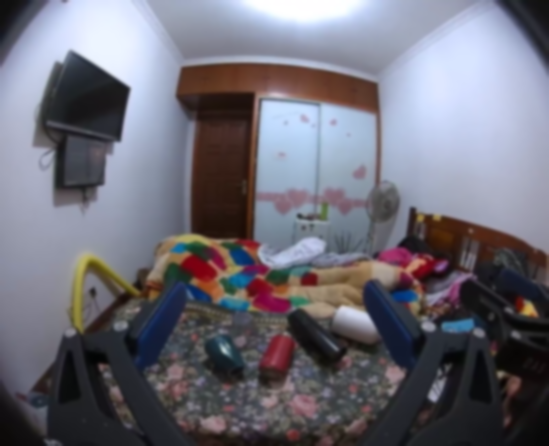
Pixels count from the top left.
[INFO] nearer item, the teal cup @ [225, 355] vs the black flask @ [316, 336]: The teal cup
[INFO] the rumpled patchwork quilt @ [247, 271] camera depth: 1.06 m
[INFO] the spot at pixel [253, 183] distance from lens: 2.28 m
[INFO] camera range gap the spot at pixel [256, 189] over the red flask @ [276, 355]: 1.94 m
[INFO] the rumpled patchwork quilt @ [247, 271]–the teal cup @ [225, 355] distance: 0.70 m
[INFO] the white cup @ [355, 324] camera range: 0.46 m
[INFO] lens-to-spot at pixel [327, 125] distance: 2.22 m
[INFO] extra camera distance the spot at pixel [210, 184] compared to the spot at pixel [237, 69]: 0.83 m
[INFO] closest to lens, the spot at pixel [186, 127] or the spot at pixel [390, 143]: The spot at pixel [390, 143]
